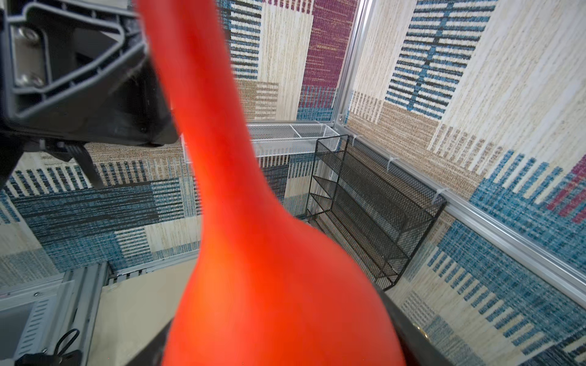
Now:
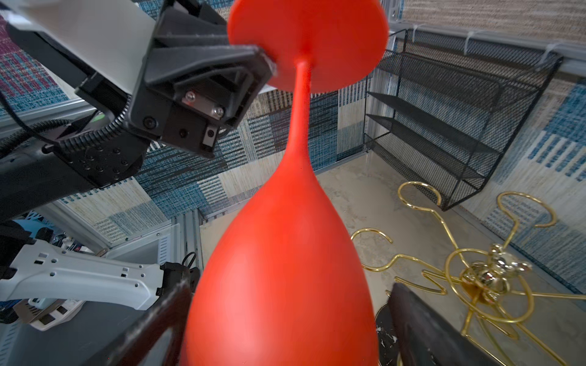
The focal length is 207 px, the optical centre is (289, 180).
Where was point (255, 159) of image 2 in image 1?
[193, 215]
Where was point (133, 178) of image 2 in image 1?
[21, 220]
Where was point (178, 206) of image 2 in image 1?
[80, 257]
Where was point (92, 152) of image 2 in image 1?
moved
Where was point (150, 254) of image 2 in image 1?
[13, 324]
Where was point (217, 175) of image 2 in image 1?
[143, 226]
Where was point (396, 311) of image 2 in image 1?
on the gripper
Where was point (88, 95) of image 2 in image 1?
moved
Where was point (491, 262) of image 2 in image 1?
out of view
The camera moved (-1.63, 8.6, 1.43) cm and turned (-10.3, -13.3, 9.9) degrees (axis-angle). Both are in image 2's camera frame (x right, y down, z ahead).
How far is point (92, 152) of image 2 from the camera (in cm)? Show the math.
Match in image 1: it moved, so can't triangulate
Estimated depth: about 20.5 cm
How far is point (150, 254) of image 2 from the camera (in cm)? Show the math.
Match in image 1: (13, 324)
Lens distortion: small, but non-square pixels can throw off triangulation
Estimated depth: about 63.3 cm
